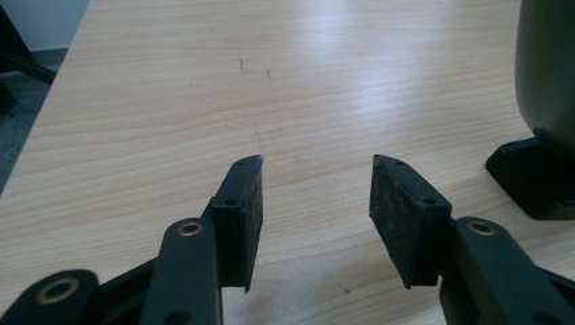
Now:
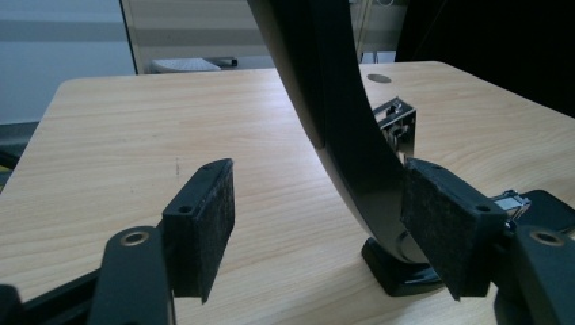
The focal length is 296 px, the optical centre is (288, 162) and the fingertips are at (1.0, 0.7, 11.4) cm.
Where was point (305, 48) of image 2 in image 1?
out of view
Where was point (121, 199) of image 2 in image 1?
[180, 93]
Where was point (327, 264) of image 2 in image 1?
[441, 176]
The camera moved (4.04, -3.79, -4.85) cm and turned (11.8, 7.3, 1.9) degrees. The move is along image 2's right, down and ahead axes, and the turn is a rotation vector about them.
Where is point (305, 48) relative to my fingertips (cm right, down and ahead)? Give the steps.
In image 1: out of view, so can't triangulate
Depth by eye ≈ 9.0 cm
Right of the camera = (x - centre x) × depth / focal length = (305 - 288) × 9.0 / 296 = 0.5 cm
Down from the camera = (y - centre y) × depth / focal length = (48 - 162) × 9.0 / 296 = -3.5 cm
Offset = (right, down, depth) - fingertips = (0.5, -3.5, 9.0) - (1.0, 0.7, 11.4) = (-0.5, -4.2, -2.4) cm
Between the fingers? no
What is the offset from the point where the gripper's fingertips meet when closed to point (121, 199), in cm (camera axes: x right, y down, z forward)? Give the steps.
In image 1: (180, 93)
Lens distortion: small
Without the rotation = (180, 93) rotated by (-11.8, -7.3, -1.9) degrees = (137, 157)
Parallax in y = 157 - 199 = -42 px
Pixels from centre = 157 - 162 = -5 px
Depth = (focal length × move down - pixels from centre × move ahead) / parallax = (296 × (-3.79) - (-5) × (-4.85)) / (-42) = (-1121.84 - 24.25) / (-42) = -1146.09 / (-42) = 27.3 cm
Right of the camera ≈ -15.5 cm
Down from the camera ≈ 3.5 cm
Offset = (right, down, depth) - fingertips = (-15.5, 3.5, 27.3) - (1.0, 0.7, 11.4) = (-16.5, 2.8, 15.9) cm
Between the fingers? no
